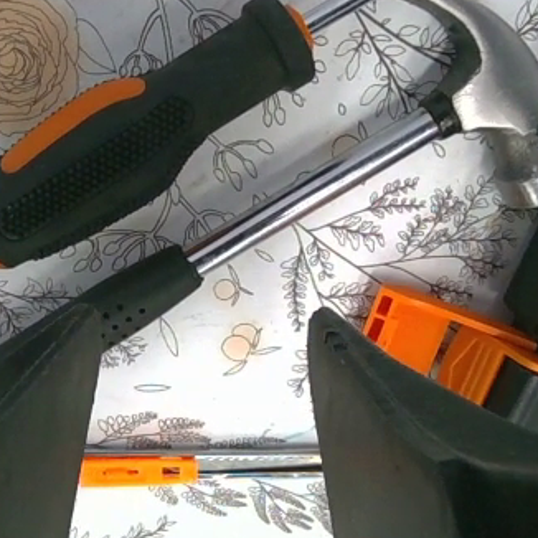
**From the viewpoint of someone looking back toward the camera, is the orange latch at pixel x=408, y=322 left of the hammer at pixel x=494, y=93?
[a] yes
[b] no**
[b]

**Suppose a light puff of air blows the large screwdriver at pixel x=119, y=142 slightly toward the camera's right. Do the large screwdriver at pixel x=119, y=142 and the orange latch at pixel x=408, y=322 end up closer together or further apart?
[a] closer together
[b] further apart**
[a]

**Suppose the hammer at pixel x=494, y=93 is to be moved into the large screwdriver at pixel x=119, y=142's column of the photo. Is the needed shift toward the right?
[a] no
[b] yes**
[a]

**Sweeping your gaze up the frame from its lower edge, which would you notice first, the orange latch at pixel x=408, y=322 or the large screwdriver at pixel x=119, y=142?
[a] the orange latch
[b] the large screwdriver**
[a]

